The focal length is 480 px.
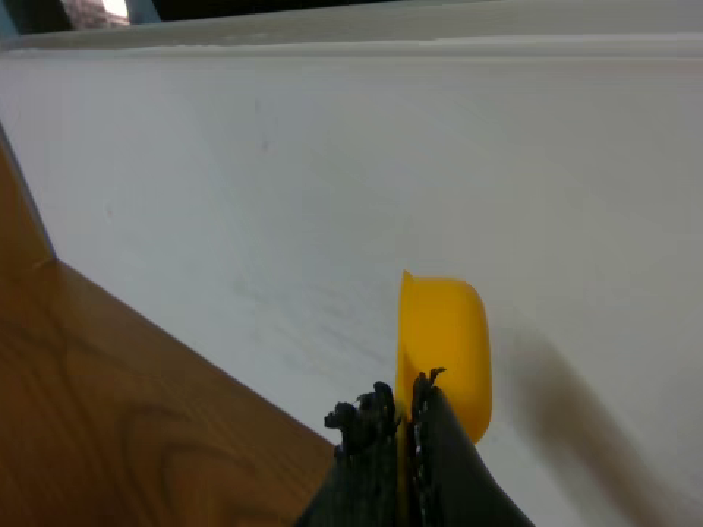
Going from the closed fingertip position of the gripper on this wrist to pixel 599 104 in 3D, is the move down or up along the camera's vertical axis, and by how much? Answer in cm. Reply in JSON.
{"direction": "up", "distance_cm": 9.9}

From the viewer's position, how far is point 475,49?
21.5 centimetres

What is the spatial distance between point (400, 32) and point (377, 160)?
7.1 centimetres

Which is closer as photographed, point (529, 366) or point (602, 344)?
point (602, 344)

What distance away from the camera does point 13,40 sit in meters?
0.769

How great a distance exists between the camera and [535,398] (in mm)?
270

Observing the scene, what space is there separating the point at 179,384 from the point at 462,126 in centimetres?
48.0

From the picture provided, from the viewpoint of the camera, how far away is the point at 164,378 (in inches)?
23.27

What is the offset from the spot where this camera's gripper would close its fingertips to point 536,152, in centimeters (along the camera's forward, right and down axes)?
(11.8, 7.8, -8.5)

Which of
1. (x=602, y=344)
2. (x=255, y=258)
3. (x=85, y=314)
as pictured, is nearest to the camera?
(x=602, y=344)

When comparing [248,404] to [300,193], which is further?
[248,404]

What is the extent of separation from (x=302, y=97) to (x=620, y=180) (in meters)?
0.200

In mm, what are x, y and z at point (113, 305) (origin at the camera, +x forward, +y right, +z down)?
(765, -366, 65)

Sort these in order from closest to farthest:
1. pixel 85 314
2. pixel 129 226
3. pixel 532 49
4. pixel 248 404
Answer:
pixel 532 49 < pixel 248 404 < pixel 129 226 < pixel 85 314

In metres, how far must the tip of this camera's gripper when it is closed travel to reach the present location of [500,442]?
0.245

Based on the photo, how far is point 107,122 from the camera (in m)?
0.539

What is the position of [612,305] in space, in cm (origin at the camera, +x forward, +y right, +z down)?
(21.4, 12.4, 2.0)

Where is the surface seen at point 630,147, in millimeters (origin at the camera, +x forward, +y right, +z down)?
(183, 114, -47)

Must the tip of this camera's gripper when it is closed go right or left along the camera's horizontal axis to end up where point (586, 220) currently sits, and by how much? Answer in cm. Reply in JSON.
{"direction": "right", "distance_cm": 9.9}

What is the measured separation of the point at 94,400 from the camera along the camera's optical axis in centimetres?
57.0

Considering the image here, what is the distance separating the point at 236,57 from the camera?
13.52 inches

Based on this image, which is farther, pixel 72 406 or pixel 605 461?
pixel 72 406

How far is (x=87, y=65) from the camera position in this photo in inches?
20.60

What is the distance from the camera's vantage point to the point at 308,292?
39.3 cm

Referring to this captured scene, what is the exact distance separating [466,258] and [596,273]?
0.235 ft

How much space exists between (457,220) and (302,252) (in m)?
0.152

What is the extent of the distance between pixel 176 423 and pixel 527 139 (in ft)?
1.528
